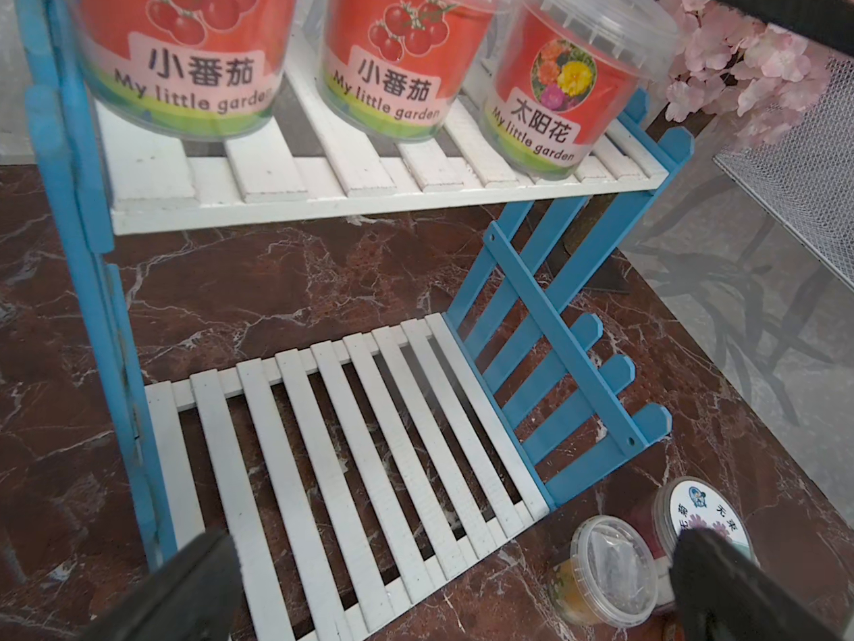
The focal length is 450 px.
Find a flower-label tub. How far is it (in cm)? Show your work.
Location: (570, 61)
Opposite edges: (505, 47), (636, 88)
Span in the image = sqrt((636 - 505)**2 + (88 - 47)**2) = 137 px
Actual span ~ 5.6 cm
Depth = focal length * actual span / span in the image = 450 * 5.6 / 137 = 18.4 cm
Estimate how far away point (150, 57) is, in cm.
11.5
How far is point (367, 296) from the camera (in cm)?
49.1
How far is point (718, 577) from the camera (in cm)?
7.9
